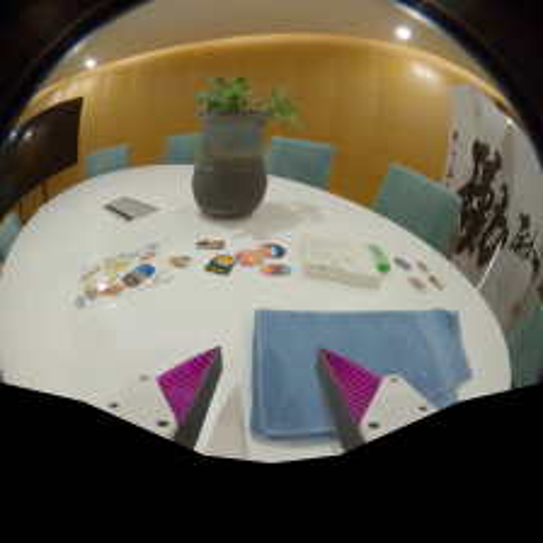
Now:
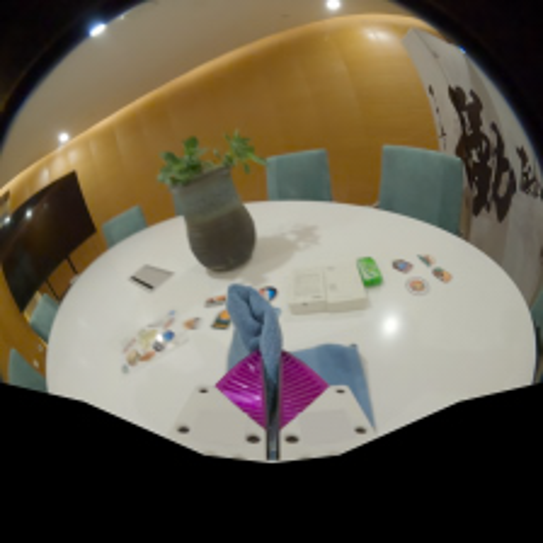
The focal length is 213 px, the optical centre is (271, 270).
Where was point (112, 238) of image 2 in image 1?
[92, 171]
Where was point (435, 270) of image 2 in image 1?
[430, 277]
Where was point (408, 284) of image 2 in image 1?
[410, 280]
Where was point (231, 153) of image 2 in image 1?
[273, 107]
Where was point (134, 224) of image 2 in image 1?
[119, 162]
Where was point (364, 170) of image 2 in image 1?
[356, 181]
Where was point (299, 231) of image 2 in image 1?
[302, 206]
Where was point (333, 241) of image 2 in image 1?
[337, 224]
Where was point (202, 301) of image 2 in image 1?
[194, 241]
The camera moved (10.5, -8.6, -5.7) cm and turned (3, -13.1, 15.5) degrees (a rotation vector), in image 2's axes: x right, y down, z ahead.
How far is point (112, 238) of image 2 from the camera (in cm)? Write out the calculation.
Same point in image 1: (92, 171)
Lens distortion: too large to triangulate
Depth by eye: about 165.5 cm
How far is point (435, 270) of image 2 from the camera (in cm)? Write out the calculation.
Same point in image 1: (430, 277)
Lens distortion: too large to triangulate
Depth by eye: about 39.1 cm
